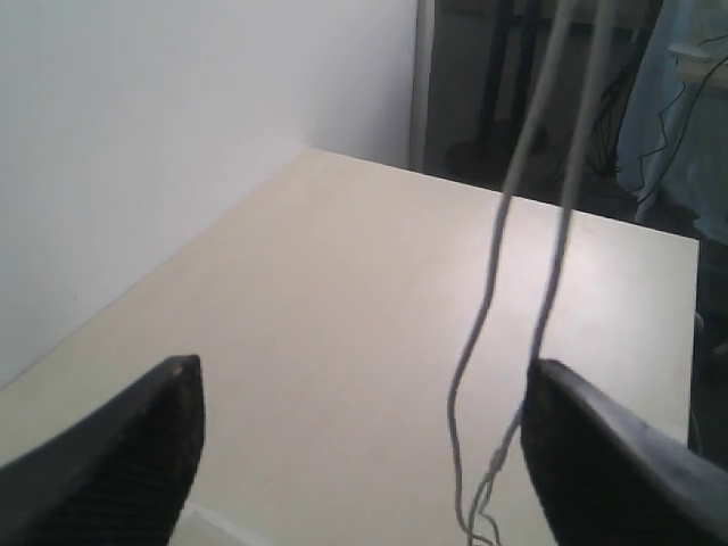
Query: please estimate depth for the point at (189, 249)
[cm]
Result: 86.6 cm from the camera.
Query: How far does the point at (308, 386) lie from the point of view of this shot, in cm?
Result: Close to 65.1 cm.
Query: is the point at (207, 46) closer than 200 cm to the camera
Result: Yep
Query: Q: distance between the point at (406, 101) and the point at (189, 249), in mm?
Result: Best guess: 861 mm.
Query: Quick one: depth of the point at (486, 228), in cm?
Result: Maybe 90.4 cm.
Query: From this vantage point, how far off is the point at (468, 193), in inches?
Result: I'd estimate 38.9 in.
